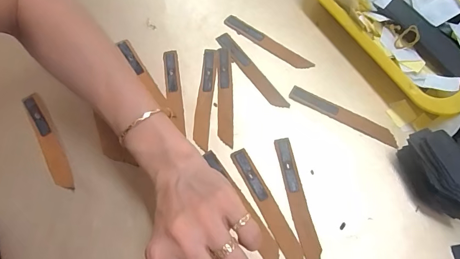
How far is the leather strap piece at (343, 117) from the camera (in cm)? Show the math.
Edges: (290, 91), (396, 141)
Physical span ≈ 12.9 cm
Apparent span = √((396 − 290)² + (141 − 91)²) = 117 px
Focal length ≈ 330 px
Distance from the camera = focal length × physical span / apparent span = 330 × 12.9 / 117 = 36.4 cm
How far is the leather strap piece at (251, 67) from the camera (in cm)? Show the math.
Edges: (219, 35), (284, 108)
Physical span ≈ 11.3 cm
Apparent span = √((284 − 219)² + (108 − 35)²) = 98 px
Distance from the camera = focal length × physical span / apparent span = 330 × 11.3 / 98 = 38.1 cm
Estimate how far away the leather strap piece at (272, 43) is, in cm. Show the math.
Edges: (225, 18), (308, 68)
Physical span ≈ 12.1 cm
Apparent span = √((308 − 225)² + (68 − 18)²) = 97 px
Distance from the camera = focal length × physical span / apparent span = 330 × 12.1 / 97 = 41.2 cm
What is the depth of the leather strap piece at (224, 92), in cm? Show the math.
Edges: (225, 49), (225, 144)
Physical span ≈ 10.7 cm
Apparent span = 144 − 49 = 95 px
Distance from the camera = focal length × physical span / apparent span = 330 × 10.7 / 95 = 37.2 cm
